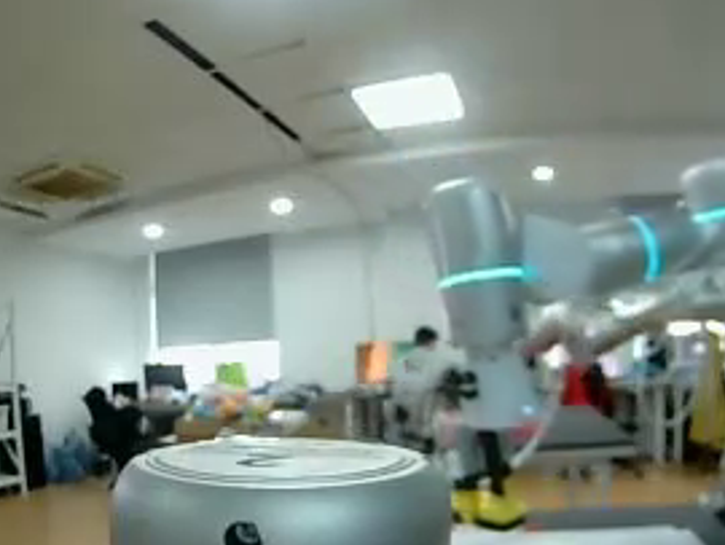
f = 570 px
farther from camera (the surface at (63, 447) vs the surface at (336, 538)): The surface at (63, 447).
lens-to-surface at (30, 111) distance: 10 ft.
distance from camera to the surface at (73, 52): 8 ft.
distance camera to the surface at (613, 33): 9 ft.
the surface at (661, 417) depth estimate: 14 ft.
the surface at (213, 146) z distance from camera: 13 ft.
